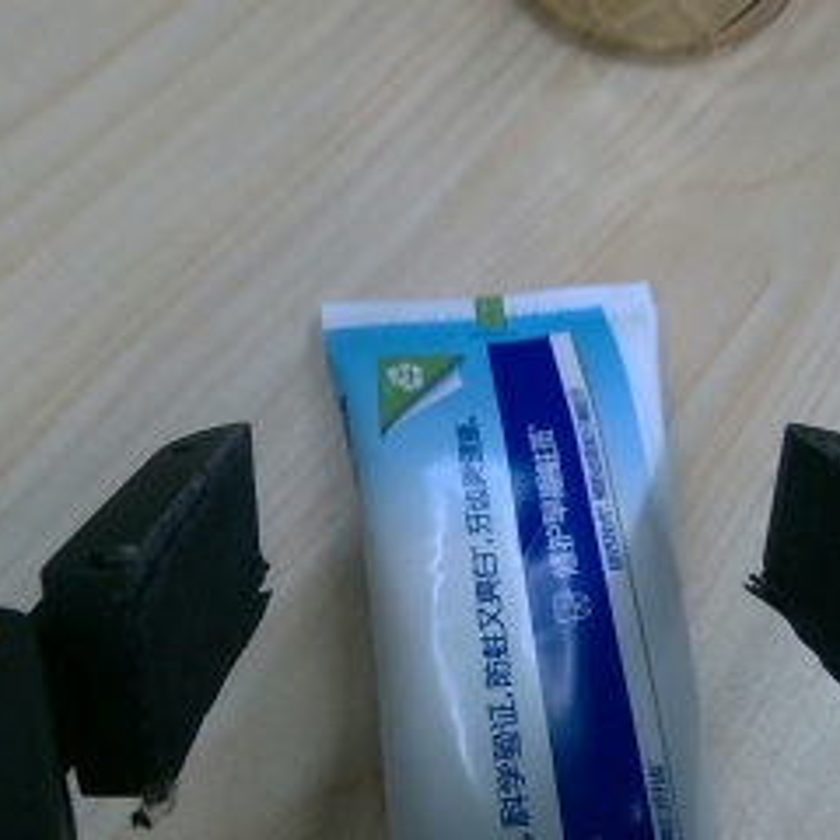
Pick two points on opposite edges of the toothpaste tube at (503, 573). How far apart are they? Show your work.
Physical size ≈ 4.4 cm
Edge pixels: (372, 589), (674, 553)
Size in the image = √((674 − 372)² + (589 − 553)²) = 304 px
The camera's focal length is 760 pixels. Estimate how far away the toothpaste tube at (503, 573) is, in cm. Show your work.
Depth = focal length × physical size / size in the image = 760 × 4.4 / 304 = 11.0 cm
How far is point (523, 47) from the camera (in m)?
0.162
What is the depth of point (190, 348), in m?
0.138
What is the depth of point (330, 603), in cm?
12.4
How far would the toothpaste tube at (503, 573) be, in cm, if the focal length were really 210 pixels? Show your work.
Depth = focal length × physical size / size in the image = 210 × 4.4 / 304 = 3.0 cm
